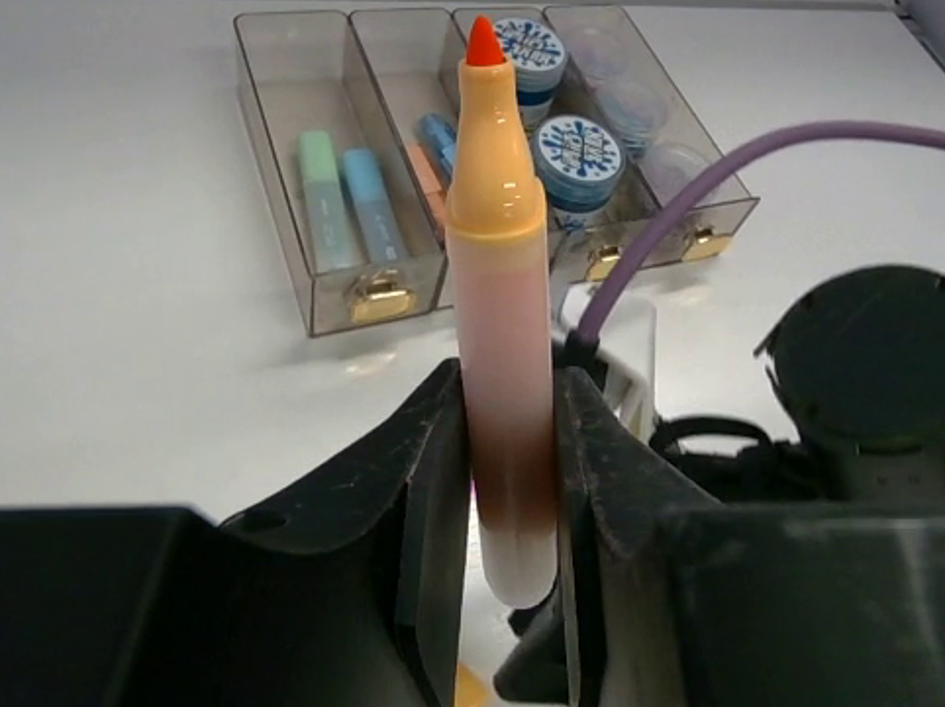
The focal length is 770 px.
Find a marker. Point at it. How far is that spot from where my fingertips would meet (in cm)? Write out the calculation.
Where the fingertips would meet: at (514, 378), depth ≈ 14.9 cm
Marker: at (497, 210), depth ≈ 10.3 cm
Ahead = object depth - fingertip depth = 10.3 - 14.9 = -4.6 cm
Right of the fingertips ≈ 0.0 cm
Down from the fingertips ≈ -2.8 cm
Total distance = √(ahead² + right² + down²) = √((-4.6)² + 0.0² + (-2.8)²) = 5.4 cm
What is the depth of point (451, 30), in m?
0.58
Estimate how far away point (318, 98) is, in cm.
57.0
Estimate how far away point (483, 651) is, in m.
0.37
